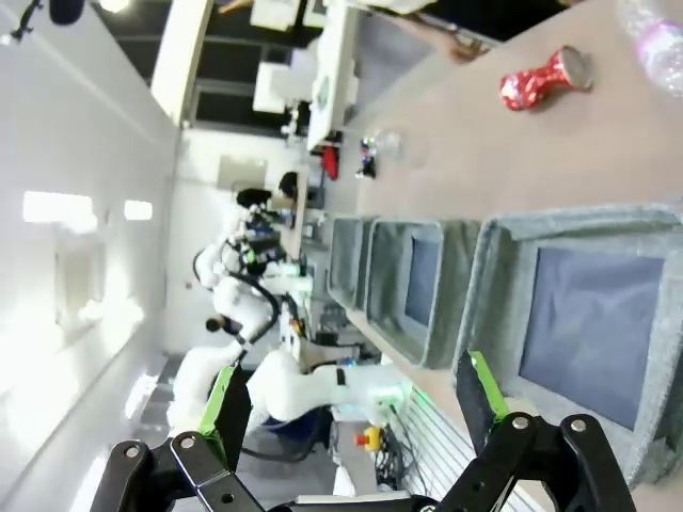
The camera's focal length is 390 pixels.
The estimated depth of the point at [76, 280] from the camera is 2.637 meters.
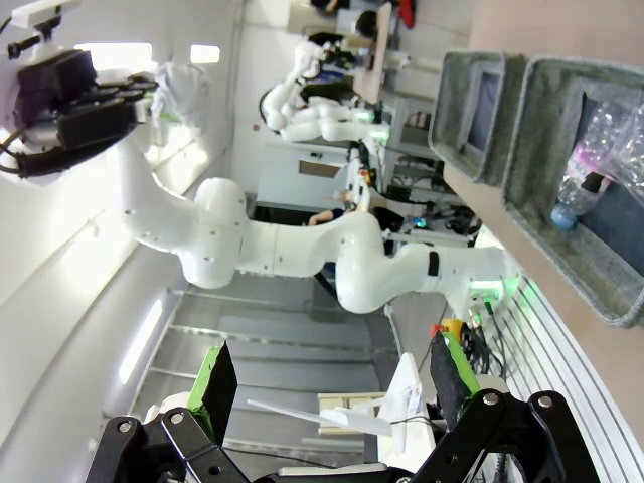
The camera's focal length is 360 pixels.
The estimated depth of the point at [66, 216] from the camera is 1.849 meters.
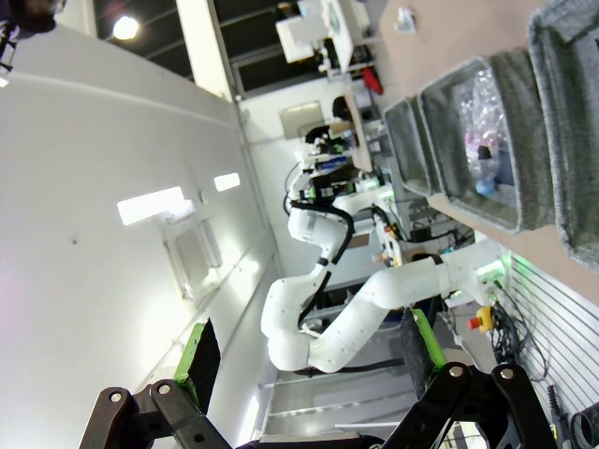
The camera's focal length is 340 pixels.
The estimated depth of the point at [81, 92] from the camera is 2.027 meters.
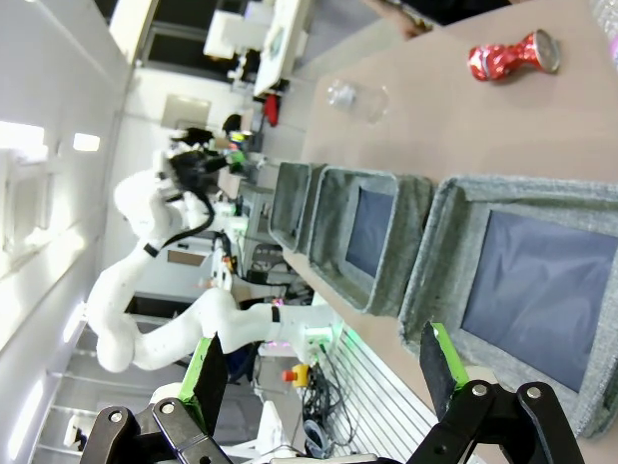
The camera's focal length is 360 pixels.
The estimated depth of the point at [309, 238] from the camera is 0.782 meters.
